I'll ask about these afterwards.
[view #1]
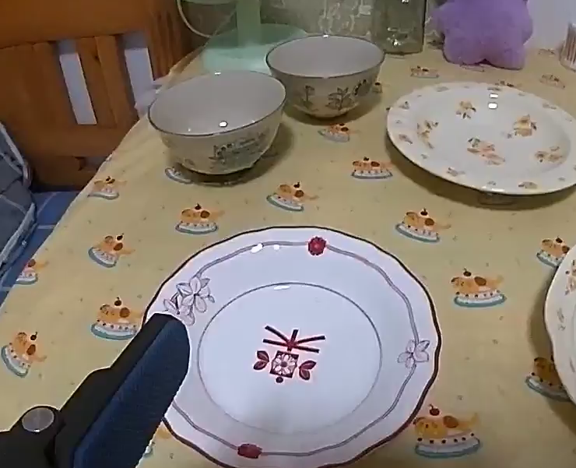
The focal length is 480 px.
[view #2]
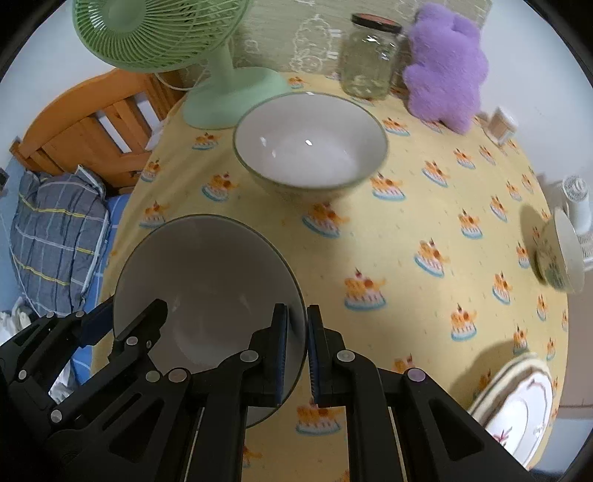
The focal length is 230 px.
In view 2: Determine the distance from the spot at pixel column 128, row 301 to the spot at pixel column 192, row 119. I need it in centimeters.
The distance is about 27.2 centimetres.

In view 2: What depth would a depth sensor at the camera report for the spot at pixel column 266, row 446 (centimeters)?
About 14.4 centimetres from the camera.

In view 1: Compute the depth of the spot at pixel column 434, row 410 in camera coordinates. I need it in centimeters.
The spot at pixel column 434, row 410 sits about 25.8 centimetres away.

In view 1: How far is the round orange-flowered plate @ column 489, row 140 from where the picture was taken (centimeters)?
45.4 centimetres or so.

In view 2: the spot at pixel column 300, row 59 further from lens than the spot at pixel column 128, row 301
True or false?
true

